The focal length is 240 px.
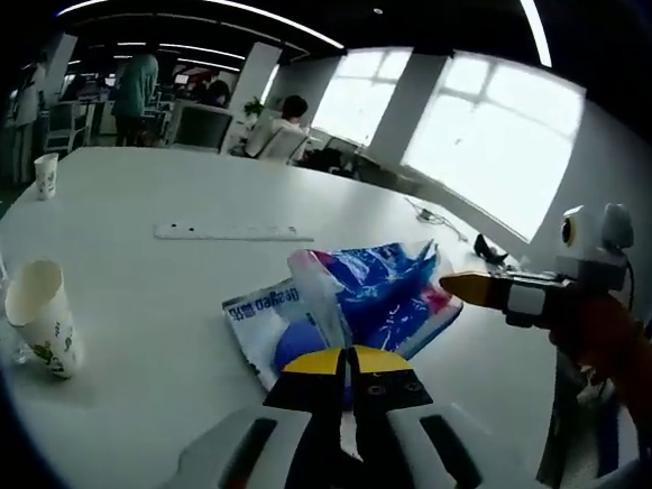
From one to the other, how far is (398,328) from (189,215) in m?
0.386

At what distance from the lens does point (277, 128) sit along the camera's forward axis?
160.0 centimetres

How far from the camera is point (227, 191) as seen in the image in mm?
522

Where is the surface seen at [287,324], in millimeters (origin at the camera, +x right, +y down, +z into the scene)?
(-42, 87, 246)

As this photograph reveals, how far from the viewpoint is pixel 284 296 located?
0.879 feet

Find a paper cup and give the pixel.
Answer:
(43, 316)

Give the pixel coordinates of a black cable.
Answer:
[487, 247]

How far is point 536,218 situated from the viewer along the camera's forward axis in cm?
143.7

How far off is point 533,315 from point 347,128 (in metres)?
3.751

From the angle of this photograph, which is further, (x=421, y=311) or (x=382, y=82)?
(x=382, y=82)

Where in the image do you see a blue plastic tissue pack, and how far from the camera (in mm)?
(378, 296), 143 mm

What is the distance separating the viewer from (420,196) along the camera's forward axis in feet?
7.835

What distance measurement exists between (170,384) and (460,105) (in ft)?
9.600

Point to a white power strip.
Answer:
(231, 232)

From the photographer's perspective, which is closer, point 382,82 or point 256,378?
point 256,378

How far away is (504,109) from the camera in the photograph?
1.573 m

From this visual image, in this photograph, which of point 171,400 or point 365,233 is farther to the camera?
point 365,233

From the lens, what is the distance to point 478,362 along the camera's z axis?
0.945 feet

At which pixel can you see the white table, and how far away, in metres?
(159,341), 0.171 metres

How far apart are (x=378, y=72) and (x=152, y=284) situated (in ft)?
12.881

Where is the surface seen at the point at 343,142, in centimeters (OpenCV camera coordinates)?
(20.4, -121.6, 266.4)

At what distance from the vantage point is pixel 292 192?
0.673 metres
